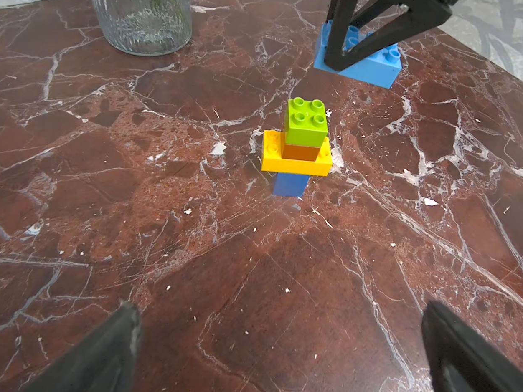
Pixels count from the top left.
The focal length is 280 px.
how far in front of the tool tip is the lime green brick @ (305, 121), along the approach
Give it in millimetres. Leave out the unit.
155
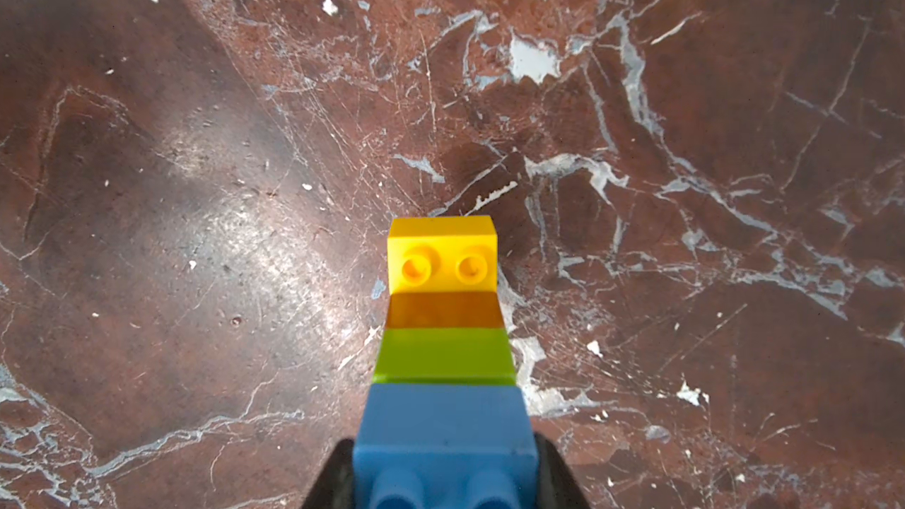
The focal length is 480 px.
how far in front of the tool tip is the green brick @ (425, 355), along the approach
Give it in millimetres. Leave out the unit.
23
